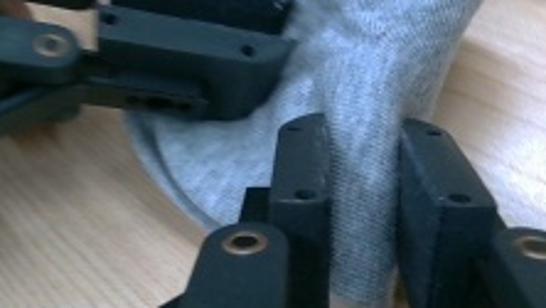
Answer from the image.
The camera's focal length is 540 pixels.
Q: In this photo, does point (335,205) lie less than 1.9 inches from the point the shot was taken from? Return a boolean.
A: False
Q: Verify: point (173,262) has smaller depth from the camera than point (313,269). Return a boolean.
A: False
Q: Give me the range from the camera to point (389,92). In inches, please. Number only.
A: 3.5
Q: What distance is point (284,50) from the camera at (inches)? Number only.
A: 4.0
